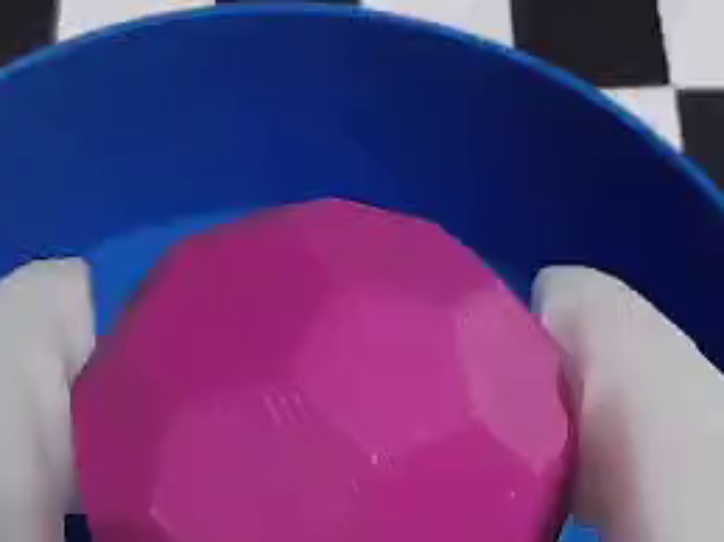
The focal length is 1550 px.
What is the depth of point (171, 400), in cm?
9.5
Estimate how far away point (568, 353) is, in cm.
10.7
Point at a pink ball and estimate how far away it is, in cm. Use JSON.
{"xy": [322, 423], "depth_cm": 9.2}
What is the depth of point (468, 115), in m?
0.162
